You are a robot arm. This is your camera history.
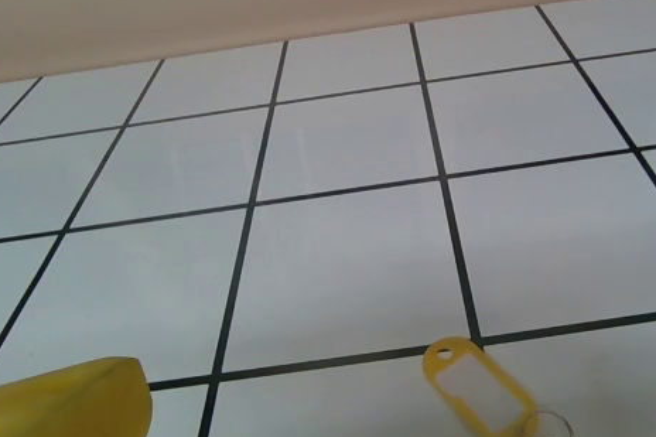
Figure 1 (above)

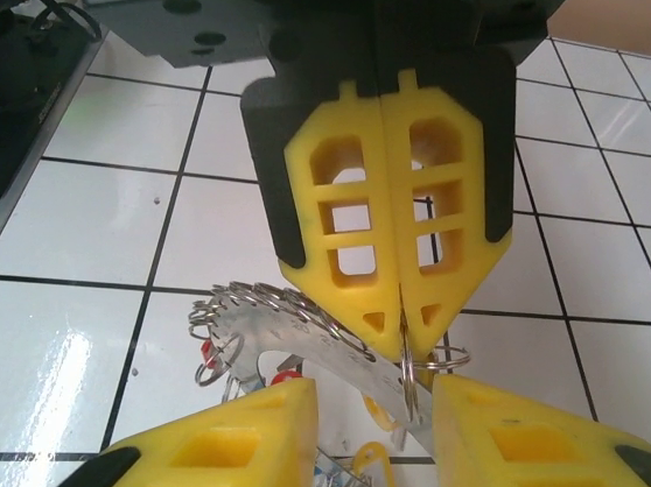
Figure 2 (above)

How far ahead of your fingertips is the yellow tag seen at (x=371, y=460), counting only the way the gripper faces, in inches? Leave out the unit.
4.3

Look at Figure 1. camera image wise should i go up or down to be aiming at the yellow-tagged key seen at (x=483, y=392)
down

